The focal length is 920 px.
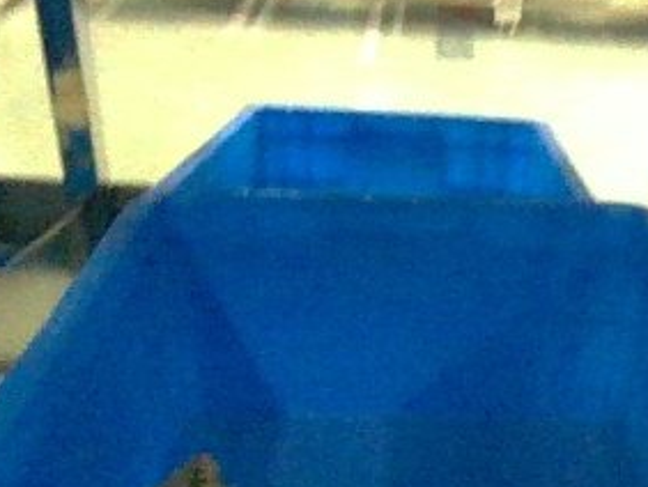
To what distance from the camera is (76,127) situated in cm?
102.7

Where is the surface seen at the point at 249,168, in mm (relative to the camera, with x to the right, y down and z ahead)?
(-74, -74, 959)

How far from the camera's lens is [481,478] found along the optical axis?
575 millimetres

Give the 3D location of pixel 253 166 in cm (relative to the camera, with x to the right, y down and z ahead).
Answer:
(-7.1, -7.9, 98.4)

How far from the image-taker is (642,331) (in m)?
0.554

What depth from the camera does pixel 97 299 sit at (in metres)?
0.467

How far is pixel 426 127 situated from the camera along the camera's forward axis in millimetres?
1020

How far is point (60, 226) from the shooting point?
37.92 inches

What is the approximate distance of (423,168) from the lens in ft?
3.371

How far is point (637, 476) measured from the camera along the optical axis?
0.544 m

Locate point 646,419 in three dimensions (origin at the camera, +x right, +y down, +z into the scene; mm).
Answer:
(193, 106, 532)

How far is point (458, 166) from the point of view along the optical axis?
1023 mm

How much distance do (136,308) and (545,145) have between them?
1.706 ft
